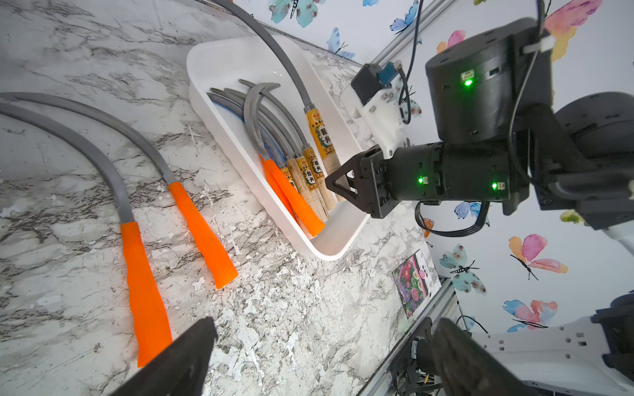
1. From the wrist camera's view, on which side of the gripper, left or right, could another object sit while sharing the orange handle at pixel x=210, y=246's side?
Left.
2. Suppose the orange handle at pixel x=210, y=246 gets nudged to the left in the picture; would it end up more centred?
No.
